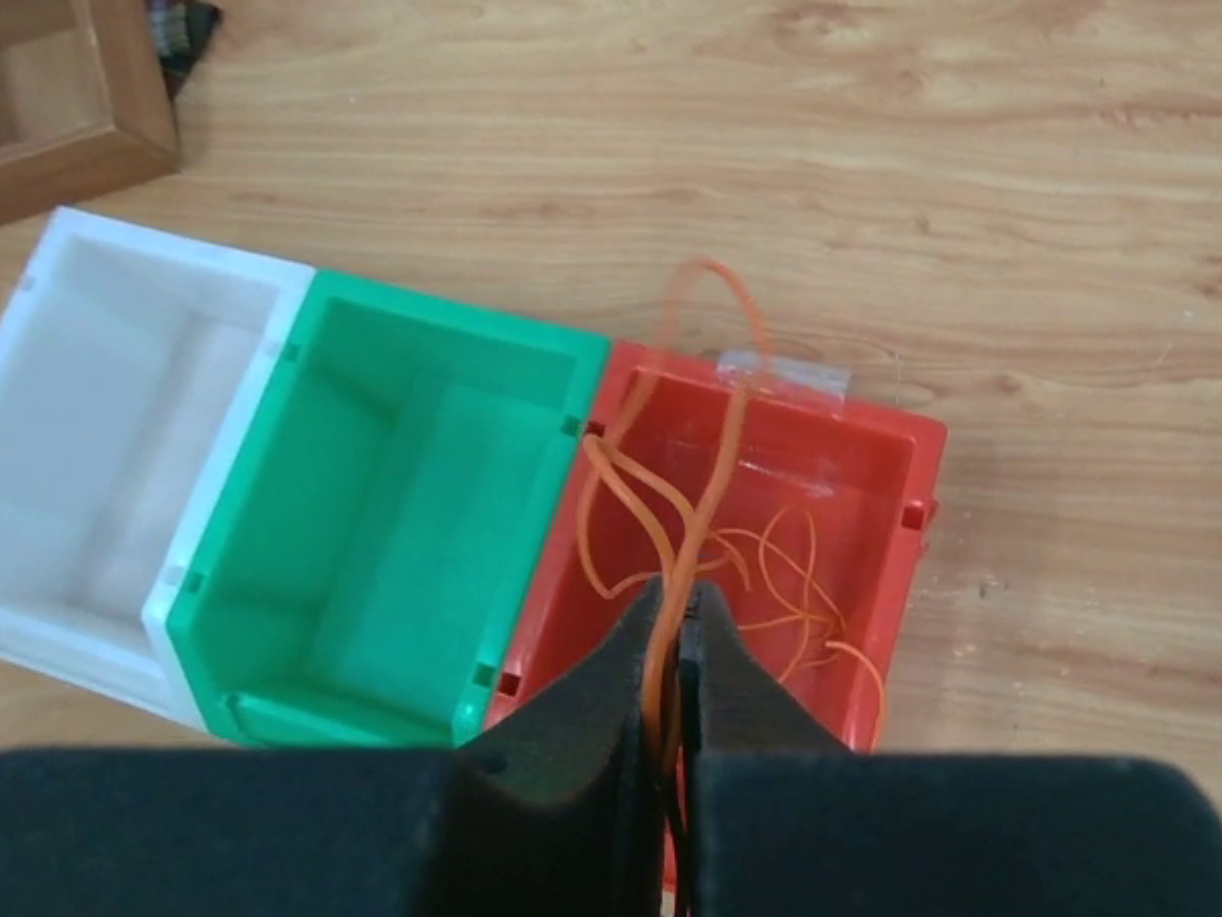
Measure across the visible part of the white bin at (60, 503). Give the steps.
True size: about 18.2 cm
Edges: (37, 669), (145, 229)
Size in the image = sqrt((145 - 37)^2 + (669 - 229)^2) = 453 px
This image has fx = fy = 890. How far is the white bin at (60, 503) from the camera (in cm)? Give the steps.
Distance = focal length * true size / size in the image = 890 * 18.2 / 453 = 35.8 cm
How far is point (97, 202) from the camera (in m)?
0.448
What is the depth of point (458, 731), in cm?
28.8
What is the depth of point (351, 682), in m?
0.372
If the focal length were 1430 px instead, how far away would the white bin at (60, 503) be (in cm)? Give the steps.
Distance = focal length * true size / size in the image = 1430 * 18.2 / 453 = 57.5 cm
